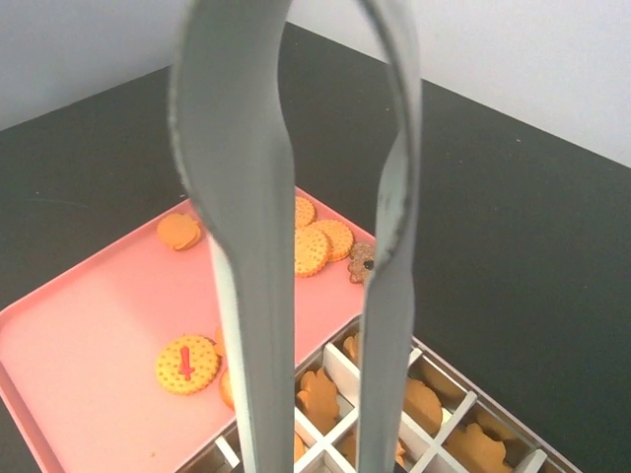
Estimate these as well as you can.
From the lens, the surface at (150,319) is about 354 mm away.
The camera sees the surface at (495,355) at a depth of 337 mm.
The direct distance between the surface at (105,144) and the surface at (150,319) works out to 280 mm.
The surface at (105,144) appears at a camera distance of 525 mm.
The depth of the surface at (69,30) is 587 mm.
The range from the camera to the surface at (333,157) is 507 mm.
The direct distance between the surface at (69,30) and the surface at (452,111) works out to 542 mm.
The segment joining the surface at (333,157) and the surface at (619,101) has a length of 333 mm.
